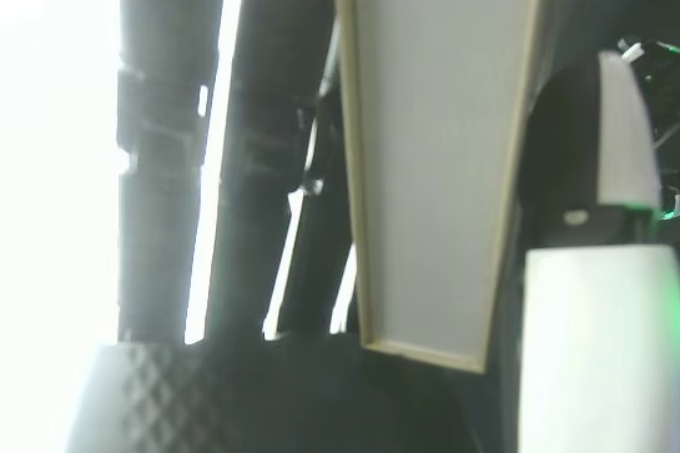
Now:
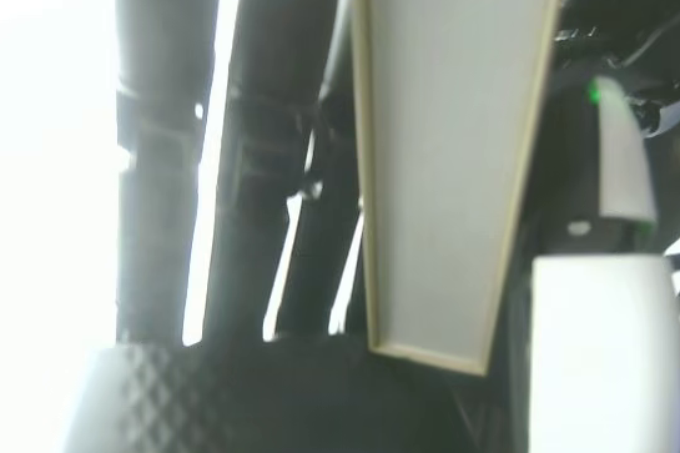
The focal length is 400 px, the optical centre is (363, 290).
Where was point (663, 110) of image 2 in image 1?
[678, 196]
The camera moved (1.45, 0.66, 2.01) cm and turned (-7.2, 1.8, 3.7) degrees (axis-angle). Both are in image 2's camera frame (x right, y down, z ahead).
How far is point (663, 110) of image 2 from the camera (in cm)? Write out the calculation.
Same point in image 1: (678, 196)
Lens distortion: too large to triangulate
Estimated depth ≈ 30.6 cm
